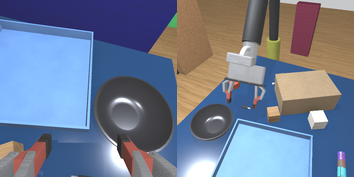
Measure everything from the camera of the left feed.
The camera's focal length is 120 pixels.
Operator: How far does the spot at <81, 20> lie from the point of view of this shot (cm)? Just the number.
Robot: 49.7
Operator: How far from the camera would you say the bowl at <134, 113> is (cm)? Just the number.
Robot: 23.5
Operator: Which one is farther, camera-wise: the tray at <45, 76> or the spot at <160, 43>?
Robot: spot at <160, 43>
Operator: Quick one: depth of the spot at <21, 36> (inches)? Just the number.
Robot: 12.3
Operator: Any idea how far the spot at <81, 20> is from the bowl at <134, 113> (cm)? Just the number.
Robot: 44.0
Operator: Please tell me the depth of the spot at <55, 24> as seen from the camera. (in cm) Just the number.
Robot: 53.7
